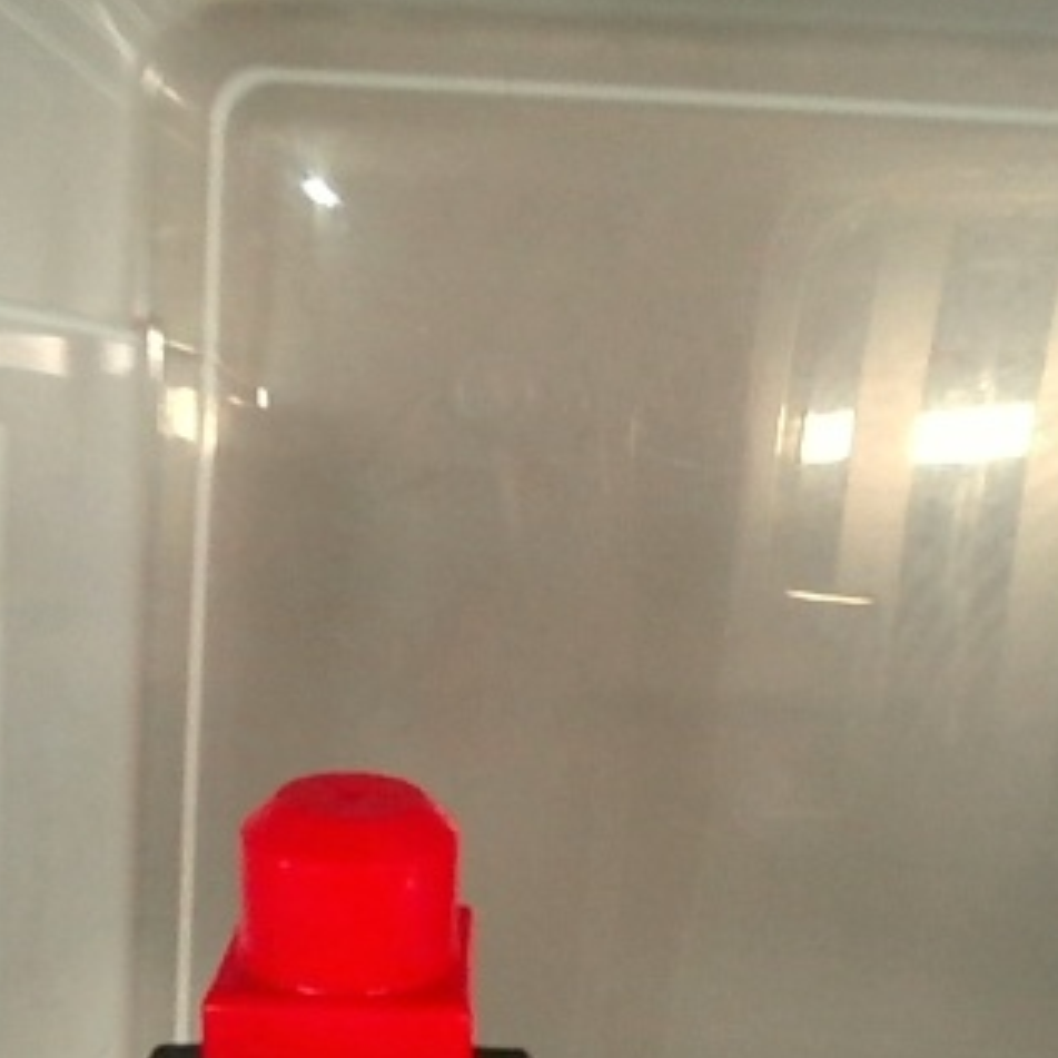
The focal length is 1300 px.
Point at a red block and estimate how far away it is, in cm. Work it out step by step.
Position in the image: (345, 1022)
Opposite edges: (201, 1032), (472, 1032)
Apparent size = 472 − 201 = 271 px
Physical size ≈ 3.1 cm
Depth = focal length × physical size / apparent size = 1300 × 3.1 / 271 = 14.9 cm
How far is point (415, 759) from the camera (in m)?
0.30
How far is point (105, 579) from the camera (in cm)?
28.8
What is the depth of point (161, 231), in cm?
28.4
